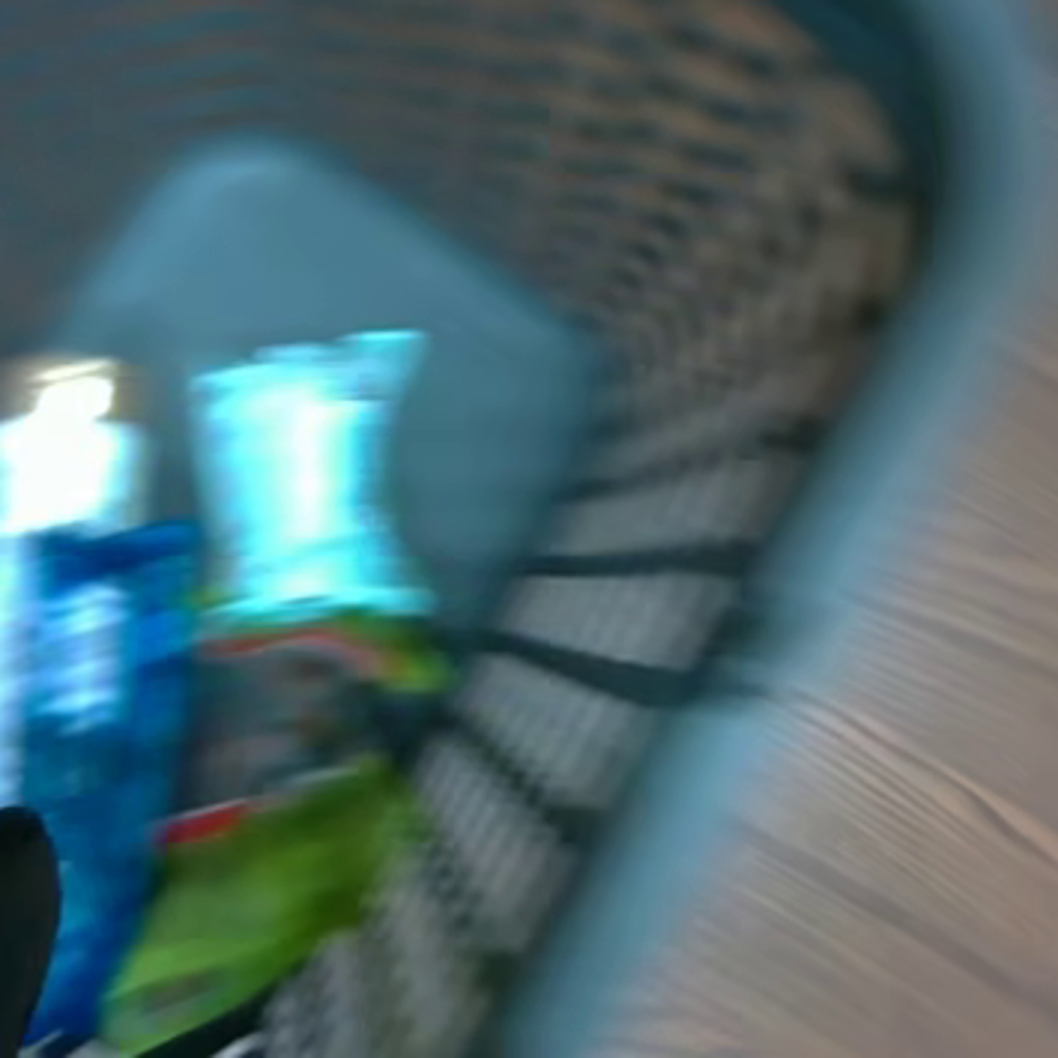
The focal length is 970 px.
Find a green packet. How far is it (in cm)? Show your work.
Position in the image: (267, 883)
Edges: (221, 836), (284, 974)
Size in pixels = √((284 - 221)² + (974 - 836)²) = 152 px
True size ≈ 6.0 cm
Distance from the camera = focal length × true size / size in pixels = 970 × 6.0 / 152 = 38.3 cm
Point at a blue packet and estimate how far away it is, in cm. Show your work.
Position in the image: (109, 682)
Edges: (22, 779), (171, 789)
Size in pixels = √((171 - 22)² + (789 - 779)²) = 149 px
True size ≈ 5.5 cm
Distance from the camera = focal length × true size / size in pixels = 970 × 5.5 / 149 = 35.8 cm
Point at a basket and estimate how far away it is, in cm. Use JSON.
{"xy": [679, 186], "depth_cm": 29.9}
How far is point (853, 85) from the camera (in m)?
0.23
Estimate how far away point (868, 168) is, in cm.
23.1
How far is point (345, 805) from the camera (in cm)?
40.5
